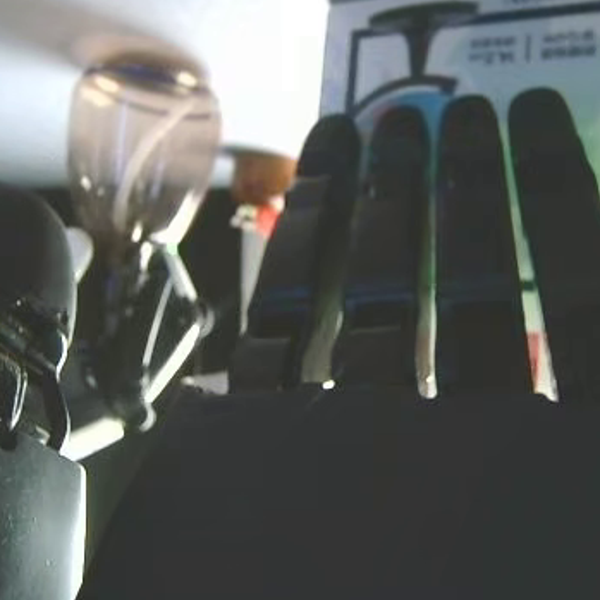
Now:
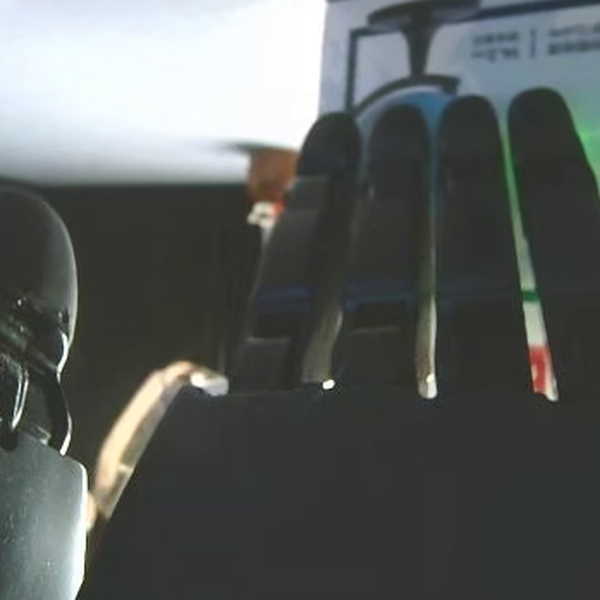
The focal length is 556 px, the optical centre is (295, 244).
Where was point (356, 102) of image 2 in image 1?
[357, 100]
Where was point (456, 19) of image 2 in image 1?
[455, 23]
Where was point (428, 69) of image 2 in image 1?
[428, 70]
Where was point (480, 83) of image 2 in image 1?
[477, 84]
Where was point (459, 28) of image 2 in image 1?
[458, 31]
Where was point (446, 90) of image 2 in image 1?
[444, 90]
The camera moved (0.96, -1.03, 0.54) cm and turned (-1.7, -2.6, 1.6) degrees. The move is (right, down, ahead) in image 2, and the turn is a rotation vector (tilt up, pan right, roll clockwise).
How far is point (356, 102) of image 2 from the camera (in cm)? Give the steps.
Match in image 1: (357, 100)
Lens distortion: small
With the camera's turn undone = (357, 100) rotated by (1.7, 2.6, -1.6) degrees = (379, 79)
Disparity in x = 379 - 356 = 23 px
Pixels from centre = 379 - 295 = 84 px
Depth = (focal length * move right - pixels from centre * move ahead) / disparity = (556 * 0.96 - 84 * 0.54) / 23 = (533.76 - 45.36) / 23 = 488.4 / 23 = 21.2 cm
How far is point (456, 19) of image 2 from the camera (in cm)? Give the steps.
Match in image 1: (455, 23)
Lens distortion: small
With the camera's turn undone = (455, 23) rotated by (1.7, 2.6, -1.6) degrees = (478, -5)
Disparity in y = -5 - 19 = -24 px
Pixels from centre = -5 - 244 = -249 px
Depth = (focal length * move down - pixels from centre * move ahead) / disparity = (556 * (-1.03) - (-249) * 0.54) / (-24) = (-572.68 - (-134.46)) / (-24) = -438.22 / (-24) = 18.3 cm
